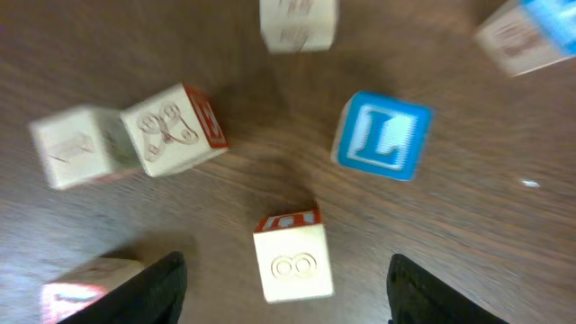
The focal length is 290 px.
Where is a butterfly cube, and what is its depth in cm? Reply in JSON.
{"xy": [291, 246], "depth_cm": 12.1}
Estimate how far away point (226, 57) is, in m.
0.151
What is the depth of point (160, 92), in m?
0.155
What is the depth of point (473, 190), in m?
0.144
